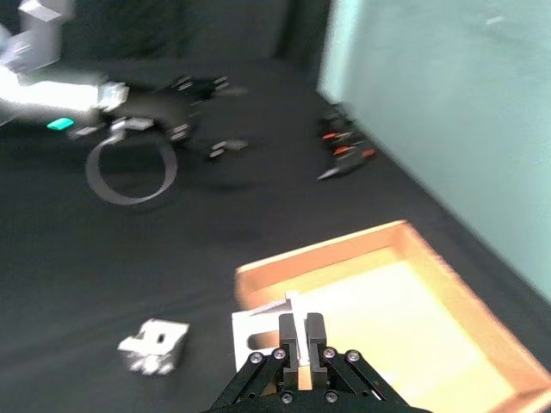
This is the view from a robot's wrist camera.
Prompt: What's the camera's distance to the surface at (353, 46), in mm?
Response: Looks like 1011 mm.

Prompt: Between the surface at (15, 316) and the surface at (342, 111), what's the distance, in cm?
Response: Best guess: 49.9 cm.

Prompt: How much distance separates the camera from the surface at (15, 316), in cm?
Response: Somewhere near 28.9 cm.

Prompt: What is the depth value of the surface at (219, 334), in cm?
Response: Approximately 30.3 cm.

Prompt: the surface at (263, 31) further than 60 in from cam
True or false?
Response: False.

